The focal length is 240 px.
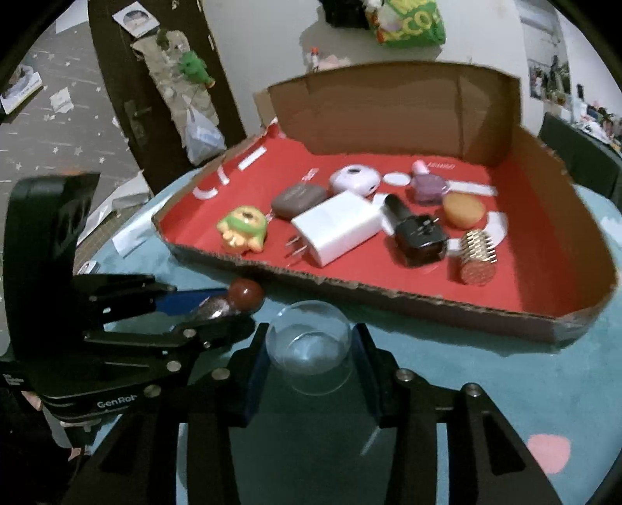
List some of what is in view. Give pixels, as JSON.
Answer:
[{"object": "clear glass dome", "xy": [309, 346]}]

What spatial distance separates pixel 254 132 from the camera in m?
1.403

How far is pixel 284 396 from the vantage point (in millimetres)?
121

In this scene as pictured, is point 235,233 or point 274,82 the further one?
point 274,82

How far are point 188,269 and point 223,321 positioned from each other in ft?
0.406

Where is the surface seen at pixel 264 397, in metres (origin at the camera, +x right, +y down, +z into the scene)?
(-0.027, 0.075, 0.123)

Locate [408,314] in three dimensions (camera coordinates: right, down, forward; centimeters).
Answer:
(5.6, 2.6, 13.0)

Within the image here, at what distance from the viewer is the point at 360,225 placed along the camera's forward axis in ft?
0.557

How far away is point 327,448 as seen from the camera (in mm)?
96

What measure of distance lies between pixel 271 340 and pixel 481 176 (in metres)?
0.290

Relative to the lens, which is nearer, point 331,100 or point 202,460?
point 202,460

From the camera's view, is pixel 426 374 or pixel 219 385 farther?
pixel 426 374

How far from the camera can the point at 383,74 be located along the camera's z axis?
21.5cm

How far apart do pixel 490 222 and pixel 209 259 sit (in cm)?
24.8

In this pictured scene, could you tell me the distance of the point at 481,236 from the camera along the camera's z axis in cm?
13.0

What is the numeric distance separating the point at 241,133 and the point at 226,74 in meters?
0.463

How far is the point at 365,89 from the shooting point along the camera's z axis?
0.243m

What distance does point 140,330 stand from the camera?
7.19 inches
